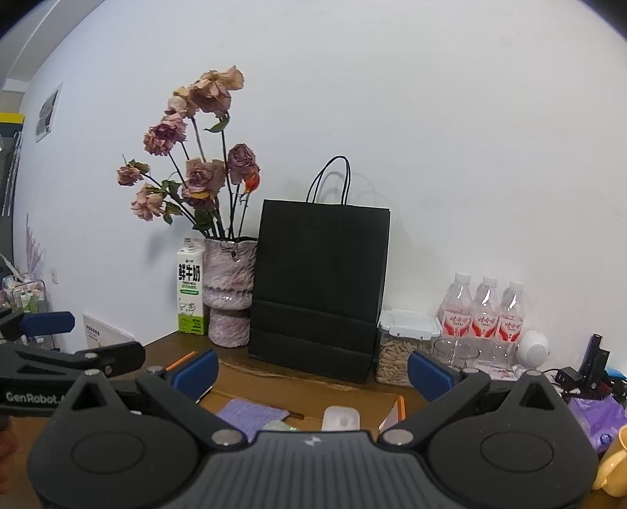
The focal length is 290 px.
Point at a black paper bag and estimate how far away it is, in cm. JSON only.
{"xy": [321, 257], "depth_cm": 53.4}
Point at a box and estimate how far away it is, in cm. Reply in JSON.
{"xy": [305, 398], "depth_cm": 40.9}
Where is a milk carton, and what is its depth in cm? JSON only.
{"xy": [192, 317], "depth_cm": 67.1}
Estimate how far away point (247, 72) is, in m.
0.616
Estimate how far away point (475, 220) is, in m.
0.527
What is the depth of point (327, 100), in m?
0.574
